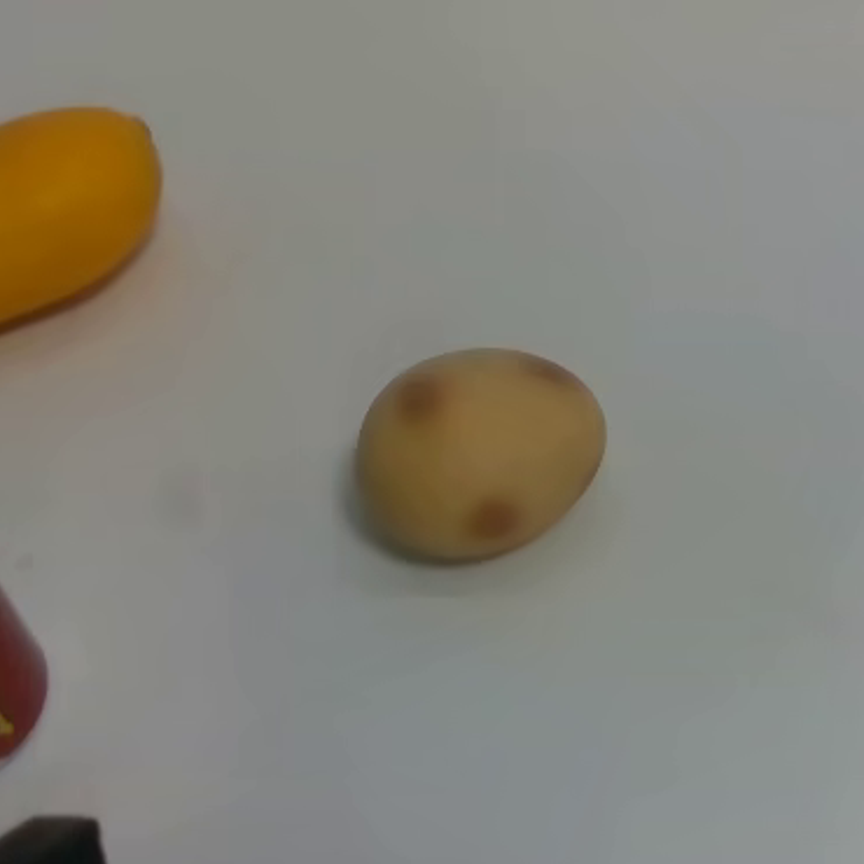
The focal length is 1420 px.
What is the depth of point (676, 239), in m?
0.533
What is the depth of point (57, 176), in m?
0.469
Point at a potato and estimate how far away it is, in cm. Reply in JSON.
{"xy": [479, 456], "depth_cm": 40.9}
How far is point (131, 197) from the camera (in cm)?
49.0
